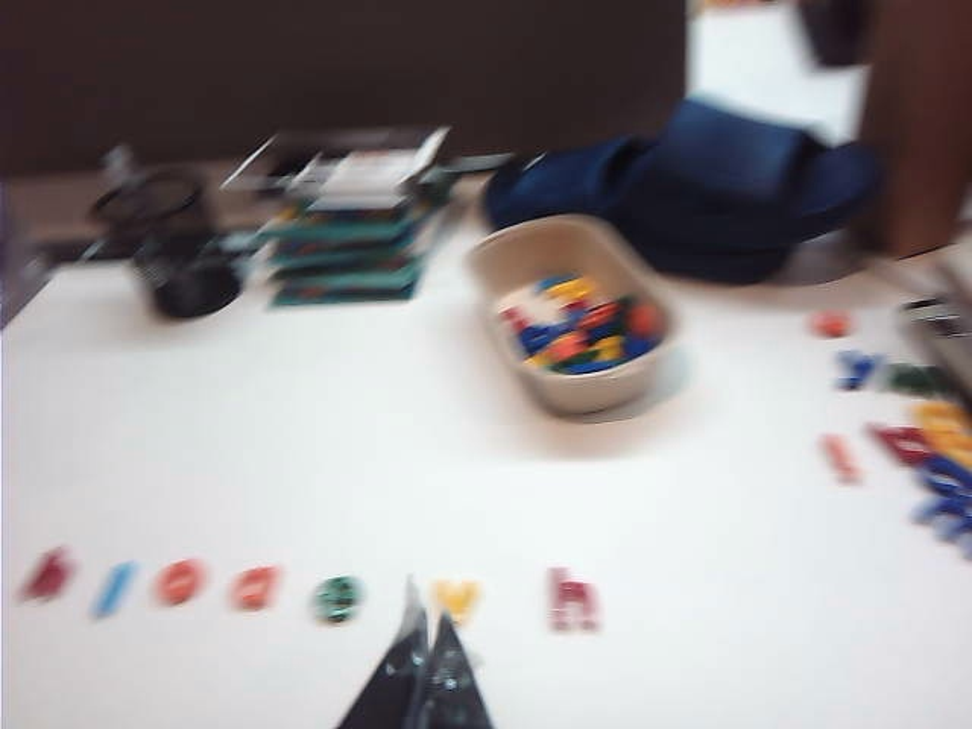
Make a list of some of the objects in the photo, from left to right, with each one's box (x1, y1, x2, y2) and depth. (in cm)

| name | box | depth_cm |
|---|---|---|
| black mesh pen holder | [93, 170, 241, 319] | 54.7 |
| beige plastic container | [469, 216, 676, 413] | 54.5 |
| dark blue bag | [484, 100, 881, 282] | 48.3 |

